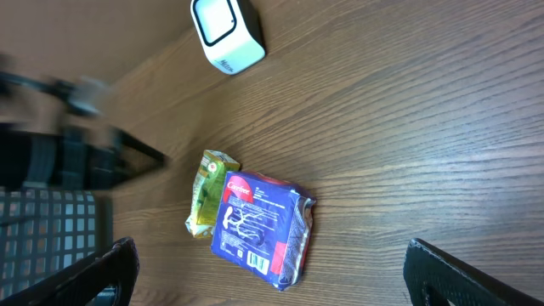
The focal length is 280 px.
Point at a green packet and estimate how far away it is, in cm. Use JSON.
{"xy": [218, 162], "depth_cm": 42.7}
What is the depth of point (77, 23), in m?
0.598
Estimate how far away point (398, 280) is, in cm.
29.7
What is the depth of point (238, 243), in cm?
35.7
